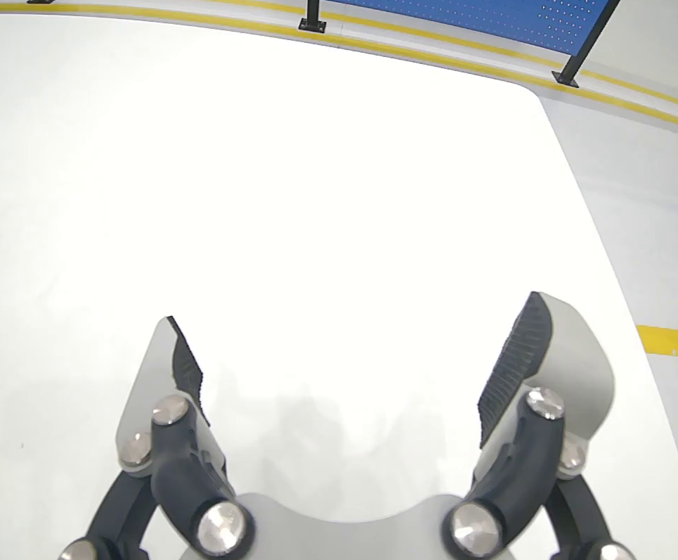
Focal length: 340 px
> Which of the spot at pixel 345,122 and the spot at pixel 671,142 is at the front, depth-wise?
The spot at pixel 345,122.
> Work out how far the spot at pixel 671,142 is from the spot at pixel 345,122. A rough figure will do.
2.39 metres.
> For this image, is the spot at pixel 423,134 less than 0.1 metres away from the camera? Reply YES or NO.
NO.
> Depth check: is the spot at pixel 23,54 in front of the spot at pixel 267,176 from the camera's point of view? Reply YES or NO.
NO.
> Which of these two is further from the camera: the spot at pixel 60,406, the spot at pixel 235,240?
The spot at pixel 235,240.
> how far away is the spot at pixel 267,176 from the spot at pixel 235,240
A rough figure will do.
0.07 metres.
